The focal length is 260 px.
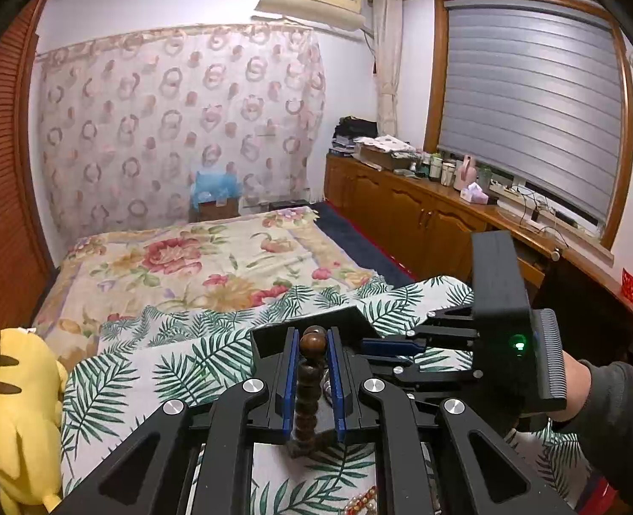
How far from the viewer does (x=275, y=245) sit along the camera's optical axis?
1.125m

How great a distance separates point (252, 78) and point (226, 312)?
5.736 ft

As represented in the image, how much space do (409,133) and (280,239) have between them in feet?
4.858

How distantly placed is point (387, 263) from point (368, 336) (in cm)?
81.3

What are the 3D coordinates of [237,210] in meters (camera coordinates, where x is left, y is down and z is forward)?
(0.570, -0.340, 1.807)

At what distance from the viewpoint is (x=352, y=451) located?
0.197 metres

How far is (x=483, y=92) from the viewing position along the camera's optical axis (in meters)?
1.245

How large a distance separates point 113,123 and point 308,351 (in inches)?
80.09

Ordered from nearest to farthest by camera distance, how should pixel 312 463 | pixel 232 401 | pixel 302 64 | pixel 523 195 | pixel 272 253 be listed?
1. pixel 232 401
2. pixel 312 463
3. pixel 272 253
4. pixel 523 195
5. pixel 302 64

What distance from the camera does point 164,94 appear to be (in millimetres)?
1328

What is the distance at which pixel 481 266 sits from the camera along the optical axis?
123 mm

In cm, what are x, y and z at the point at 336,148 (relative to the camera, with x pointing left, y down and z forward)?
(-17.5, -95.3, 214.0)

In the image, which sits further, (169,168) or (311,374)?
(169,168)

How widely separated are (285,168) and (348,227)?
1003 mm

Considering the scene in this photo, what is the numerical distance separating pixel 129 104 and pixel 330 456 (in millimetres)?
2079

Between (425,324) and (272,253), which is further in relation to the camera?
(272,253)

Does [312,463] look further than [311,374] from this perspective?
Yes

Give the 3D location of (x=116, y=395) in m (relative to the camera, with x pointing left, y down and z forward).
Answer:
(0.228, 0.153, 0.200)

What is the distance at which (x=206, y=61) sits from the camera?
1352mm

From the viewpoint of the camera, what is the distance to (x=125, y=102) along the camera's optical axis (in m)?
1.194

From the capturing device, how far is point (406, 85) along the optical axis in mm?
1725

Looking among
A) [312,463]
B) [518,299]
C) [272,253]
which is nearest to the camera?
[518,299]

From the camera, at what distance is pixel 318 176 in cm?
226.5
